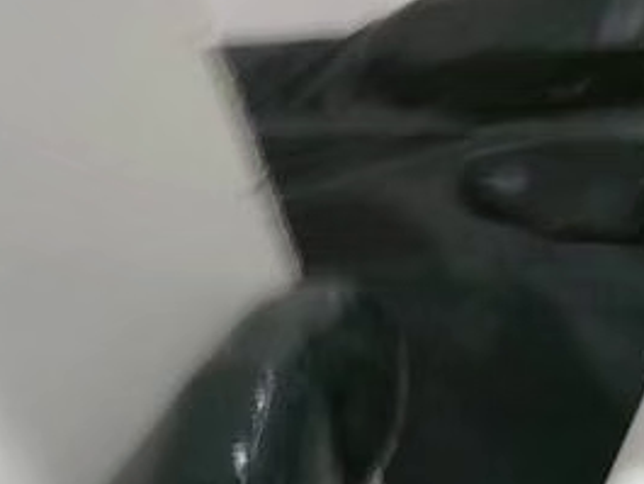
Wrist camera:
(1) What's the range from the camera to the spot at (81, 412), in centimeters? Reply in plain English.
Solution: The spot at (81, 412) is at a depth of 7.9 centimeters.
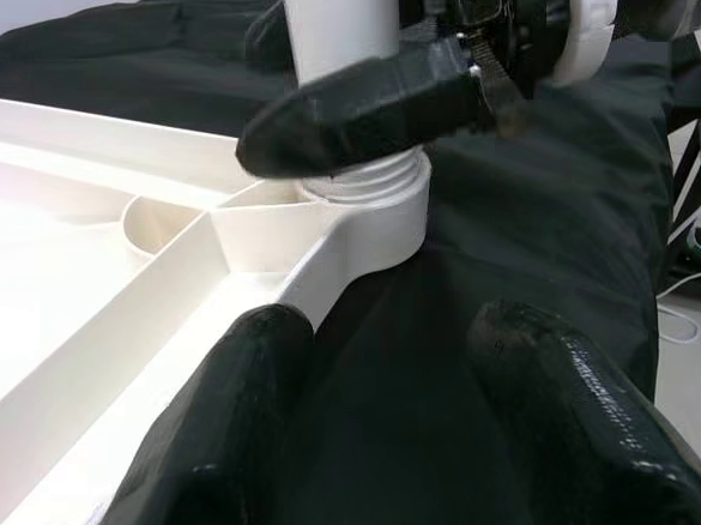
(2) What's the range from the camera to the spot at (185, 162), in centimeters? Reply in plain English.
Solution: The spot at (185, 162) is at a depth of 23.1 centimeters.
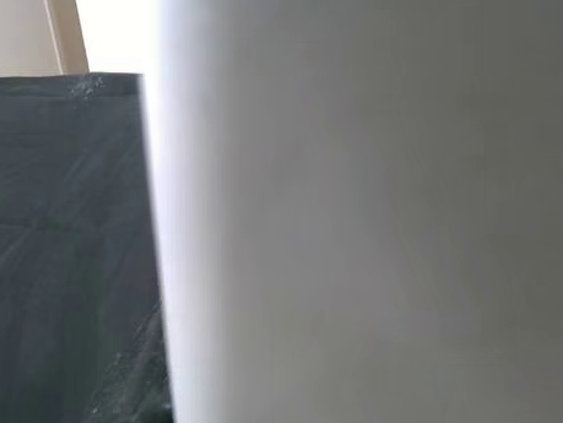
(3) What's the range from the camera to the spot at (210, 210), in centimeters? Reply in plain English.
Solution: The spot at (210, 210) is at a depth of 7.2 centimeters.
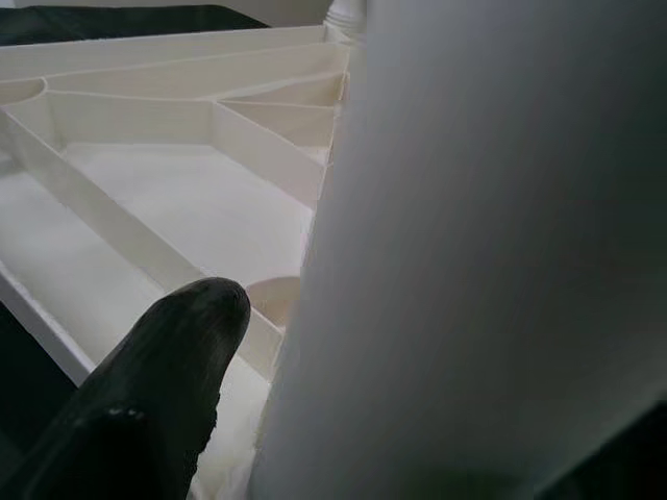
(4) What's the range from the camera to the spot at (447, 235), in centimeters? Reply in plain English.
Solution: The spot at (447, 235) is at a depth of 5.3 centimeters.
